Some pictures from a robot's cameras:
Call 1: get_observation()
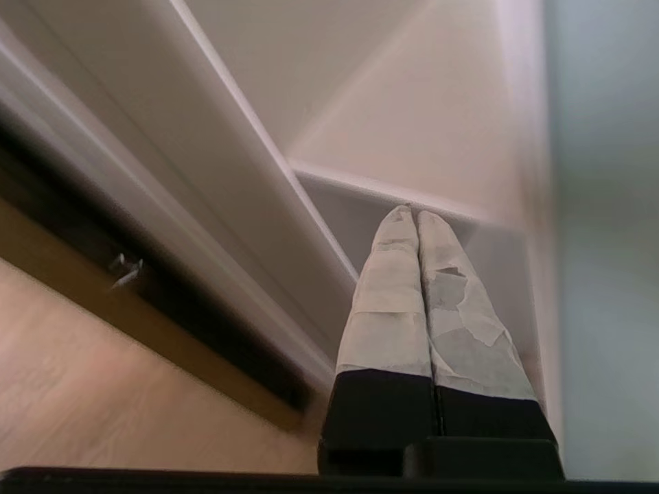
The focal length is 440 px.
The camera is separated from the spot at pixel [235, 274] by 20 inches.
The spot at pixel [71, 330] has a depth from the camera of 54 inches.
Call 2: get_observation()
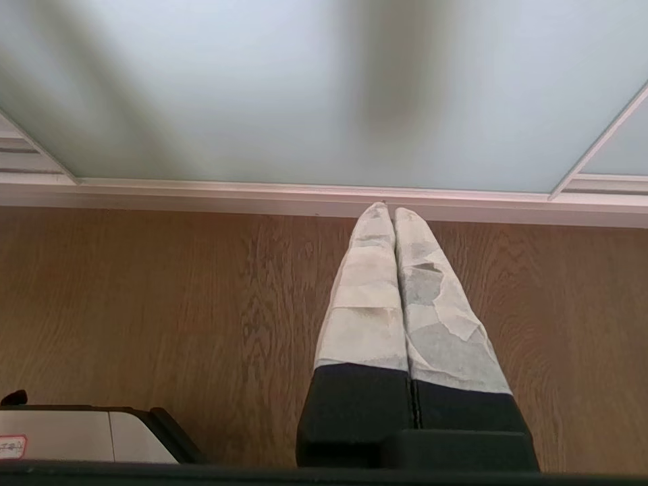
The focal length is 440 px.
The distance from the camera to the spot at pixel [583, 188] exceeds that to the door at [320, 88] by 7 inches.
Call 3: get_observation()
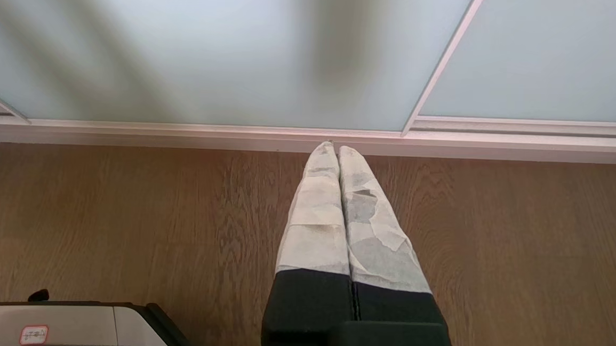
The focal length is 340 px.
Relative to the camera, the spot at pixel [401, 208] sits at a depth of 31 inches.
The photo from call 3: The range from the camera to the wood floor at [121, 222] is 29 inches.
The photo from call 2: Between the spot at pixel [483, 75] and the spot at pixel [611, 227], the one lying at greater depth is the spot at pixel [611, 227].
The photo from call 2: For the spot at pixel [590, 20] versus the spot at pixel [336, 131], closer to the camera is the spot at pixel [590, 20].
